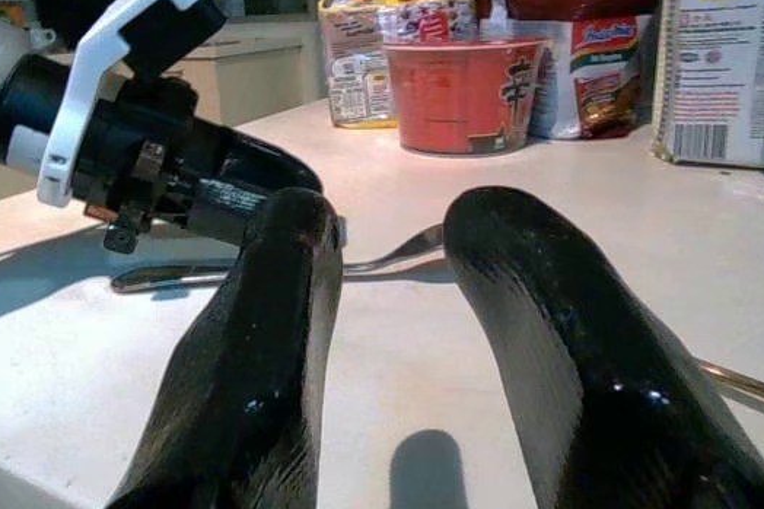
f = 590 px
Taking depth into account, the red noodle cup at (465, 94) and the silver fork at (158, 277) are 10.3 inches apart.
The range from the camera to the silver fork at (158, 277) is 10.0 inches.
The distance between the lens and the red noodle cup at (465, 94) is 16.9 inches.
